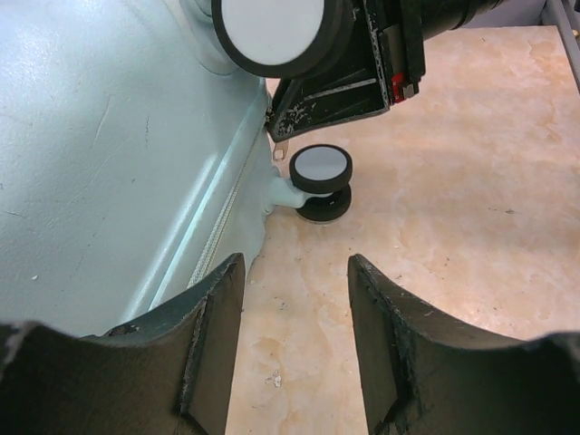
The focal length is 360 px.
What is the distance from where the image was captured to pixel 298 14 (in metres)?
0.15

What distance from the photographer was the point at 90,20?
0.386ft

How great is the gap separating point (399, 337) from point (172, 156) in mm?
127

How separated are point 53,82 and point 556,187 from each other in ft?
1.23

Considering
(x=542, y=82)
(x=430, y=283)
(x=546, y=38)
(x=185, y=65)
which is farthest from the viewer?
(x=546, y=38)

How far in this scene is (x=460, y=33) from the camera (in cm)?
44.8

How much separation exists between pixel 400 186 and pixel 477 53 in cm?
22.2

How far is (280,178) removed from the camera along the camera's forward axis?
1.031 feet

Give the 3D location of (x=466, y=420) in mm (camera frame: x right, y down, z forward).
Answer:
(26, 30, 53)

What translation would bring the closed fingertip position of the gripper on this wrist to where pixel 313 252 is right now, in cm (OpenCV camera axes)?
(1.6, 1.1, 16.8)

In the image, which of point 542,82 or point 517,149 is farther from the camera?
point 542,82

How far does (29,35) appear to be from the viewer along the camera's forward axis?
0.10m

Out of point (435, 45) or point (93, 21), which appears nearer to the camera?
point (93, 21)

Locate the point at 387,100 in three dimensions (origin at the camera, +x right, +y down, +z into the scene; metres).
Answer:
(0.058, -0.074, 0.221)

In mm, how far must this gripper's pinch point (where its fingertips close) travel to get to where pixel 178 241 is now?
60

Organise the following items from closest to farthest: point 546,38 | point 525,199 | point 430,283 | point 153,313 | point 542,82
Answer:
point 153,313
point 430,283
point 525,199
point 542,82
point 546,38

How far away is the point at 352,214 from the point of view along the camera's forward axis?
332mm

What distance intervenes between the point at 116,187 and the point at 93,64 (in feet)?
0.14

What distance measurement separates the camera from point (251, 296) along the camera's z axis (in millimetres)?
303

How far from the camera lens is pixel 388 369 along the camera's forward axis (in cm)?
8.4

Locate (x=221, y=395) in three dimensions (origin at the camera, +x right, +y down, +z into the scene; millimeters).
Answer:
(-22, 53, 106)

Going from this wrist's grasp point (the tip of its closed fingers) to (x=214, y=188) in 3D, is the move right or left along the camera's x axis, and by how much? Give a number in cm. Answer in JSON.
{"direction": "left", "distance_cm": 4.4}

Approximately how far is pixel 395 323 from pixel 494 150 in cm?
33.2

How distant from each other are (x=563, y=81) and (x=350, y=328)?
1.177ft

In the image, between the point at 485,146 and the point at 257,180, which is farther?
the point at 485,146

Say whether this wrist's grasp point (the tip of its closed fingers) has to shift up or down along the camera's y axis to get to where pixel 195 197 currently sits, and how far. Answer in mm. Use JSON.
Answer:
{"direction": "up", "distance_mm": 30}

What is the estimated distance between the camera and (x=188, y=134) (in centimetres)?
16.9
